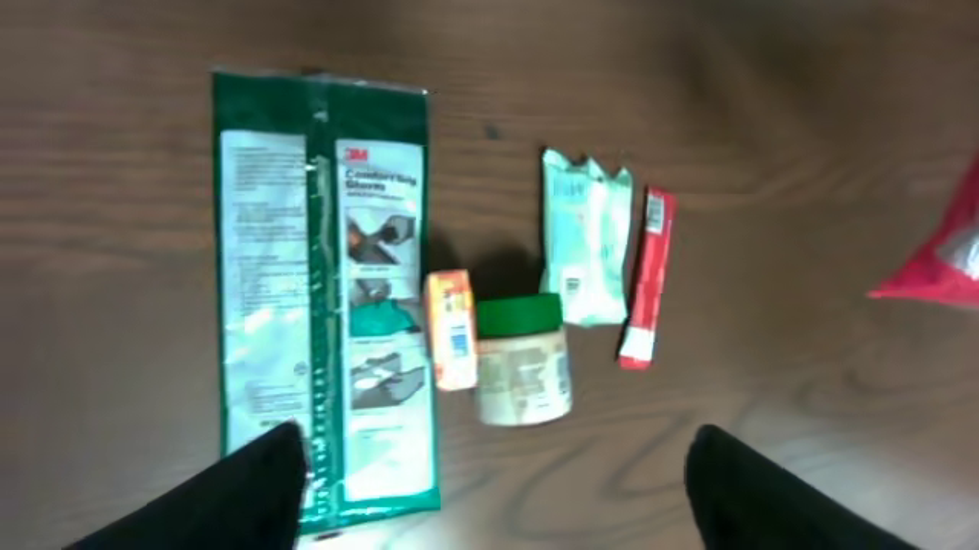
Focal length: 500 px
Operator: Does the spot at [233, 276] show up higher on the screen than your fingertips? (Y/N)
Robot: Y.
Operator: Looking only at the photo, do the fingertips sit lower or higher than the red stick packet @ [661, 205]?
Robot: Lower.
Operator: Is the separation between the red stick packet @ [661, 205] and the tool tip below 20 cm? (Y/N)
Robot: N.
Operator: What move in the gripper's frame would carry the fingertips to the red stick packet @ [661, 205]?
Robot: Right by 14.7 cm / down by 6.4 cm / forward by 34.7 cm.
